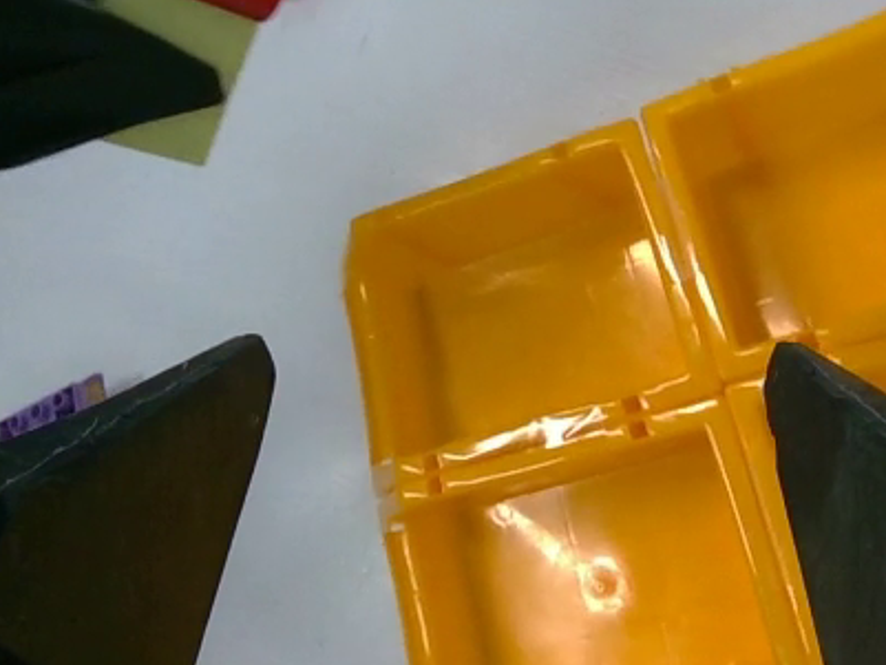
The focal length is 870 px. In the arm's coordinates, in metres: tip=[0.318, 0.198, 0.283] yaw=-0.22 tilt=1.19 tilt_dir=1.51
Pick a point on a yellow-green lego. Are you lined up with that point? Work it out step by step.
Yellow-green lego: pixel (215, 34)
Going straight down, the gripper lands at: (724, 435)
Error right in the picture ≈ -0.134 m
Error up in the picture ≈ 0.124 m
Picture right, in the arm's axes = (cos(yaw), sin(yaw)) = (cos(-0.22), sin(-0.22)) = (0.976, -0.218)
Picture up, in the arm's axes = (-sin(yaw), cos(yaw)) = (0.218, 0.976)
Move = error right * picture right + error up * picture up = -0.134 * (0.976, -0.218) + 0.124 * (0.218, 0.976) = (-0.104, 0.150) m
New position = tip + move = (0.318, 0.198) + (-0.104, 0.150) = (0.214, 0.348) m
Distance to move = sqrt((-0.104)^2 + 0.150^2) = 0.183 m
Lined up (within 0.02 m)? 0.183 >= 0.02, so no
